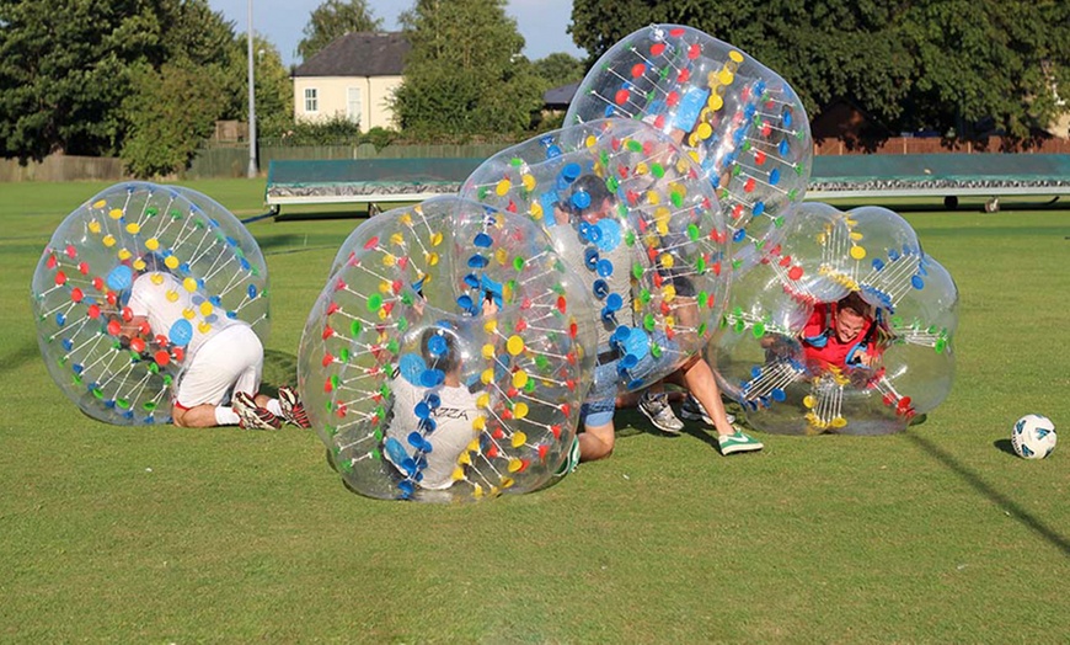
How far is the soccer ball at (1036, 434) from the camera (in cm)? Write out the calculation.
Opposite edges: (1010, 436), (1057, 436)
Physical span ≈ 23.0 cm
Span in the image = 1057 - 1010 = 47 px
Focal length ≈ 1270 px
Depth = focal length * physical span / span in the image = 1270 * 23.0 / 47 = 621.5 cm
